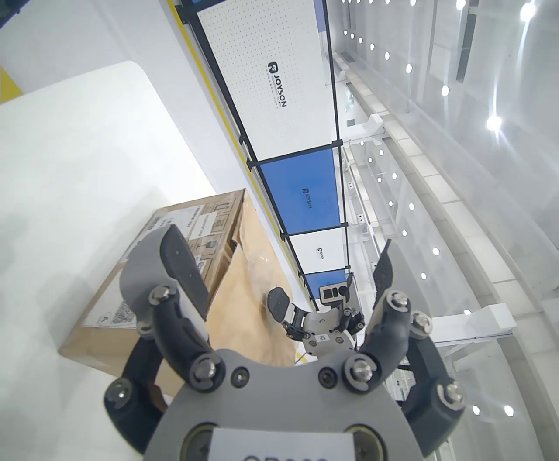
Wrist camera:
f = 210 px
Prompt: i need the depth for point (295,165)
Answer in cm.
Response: 262.9

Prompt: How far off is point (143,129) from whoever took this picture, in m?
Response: 0.348

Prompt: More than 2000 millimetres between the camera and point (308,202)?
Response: Yep.

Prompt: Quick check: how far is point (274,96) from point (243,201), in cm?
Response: 216.5

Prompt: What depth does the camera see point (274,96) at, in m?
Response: 2.043

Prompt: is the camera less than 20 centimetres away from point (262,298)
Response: Nope.

